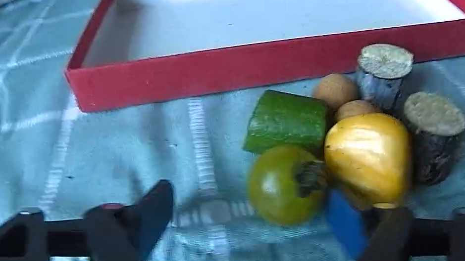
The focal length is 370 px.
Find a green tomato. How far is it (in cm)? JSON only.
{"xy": [287, 183], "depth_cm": 13.8}
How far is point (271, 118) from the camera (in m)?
0.176
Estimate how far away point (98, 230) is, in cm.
8.3
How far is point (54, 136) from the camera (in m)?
0.217
